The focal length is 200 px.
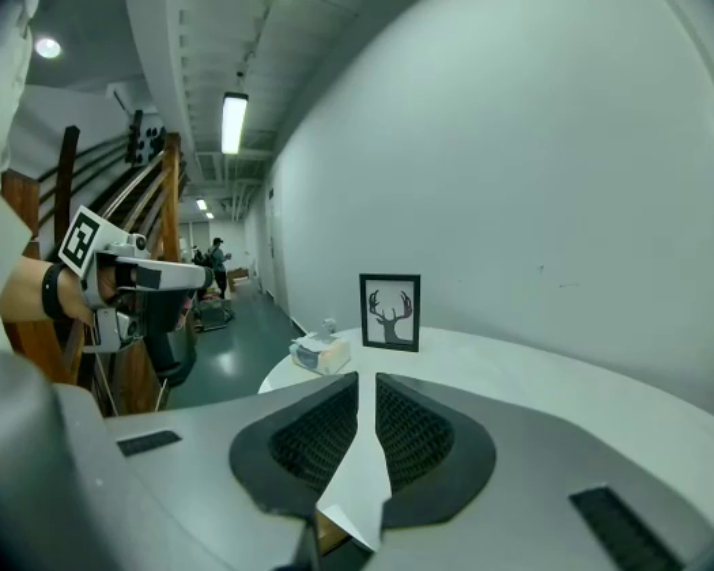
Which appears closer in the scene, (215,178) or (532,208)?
(532,208)

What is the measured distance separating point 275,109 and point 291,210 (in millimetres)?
1341

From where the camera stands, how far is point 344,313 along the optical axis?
1335 mm

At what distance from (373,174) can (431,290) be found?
0.61 m

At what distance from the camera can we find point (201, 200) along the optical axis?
3970mm

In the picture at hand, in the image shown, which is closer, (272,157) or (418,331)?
(418,331)

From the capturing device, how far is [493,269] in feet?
1.71

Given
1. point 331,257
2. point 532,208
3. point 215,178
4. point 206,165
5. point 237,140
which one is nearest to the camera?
point 532,208

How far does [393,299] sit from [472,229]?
0.34 meters

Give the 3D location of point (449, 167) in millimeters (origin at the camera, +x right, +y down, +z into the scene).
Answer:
(302, -389, 574)

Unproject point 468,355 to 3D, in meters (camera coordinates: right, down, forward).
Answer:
(0.280, 0.180, 0.461)

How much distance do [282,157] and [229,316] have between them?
2.34m

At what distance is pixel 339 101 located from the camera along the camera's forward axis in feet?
3.43

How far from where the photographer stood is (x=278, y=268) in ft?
9.82

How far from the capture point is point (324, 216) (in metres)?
1.41

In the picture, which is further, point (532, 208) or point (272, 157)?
point (272, 157)

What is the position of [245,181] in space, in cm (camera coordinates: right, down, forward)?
(-224.9, -205.1, 354.3)

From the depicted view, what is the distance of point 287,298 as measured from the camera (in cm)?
267.8

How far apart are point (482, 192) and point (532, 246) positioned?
0.703 ft

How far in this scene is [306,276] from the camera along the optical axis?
1.88 metres

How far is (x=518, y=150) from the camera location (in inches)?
15.17

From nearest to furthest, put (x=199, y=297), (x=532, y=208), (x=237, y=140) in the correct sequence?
1. (x=532, y=208)
2. (x=237, y=140)
3. (x=199, y=297)

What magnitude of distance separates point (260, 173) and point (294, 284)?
9.197 ft
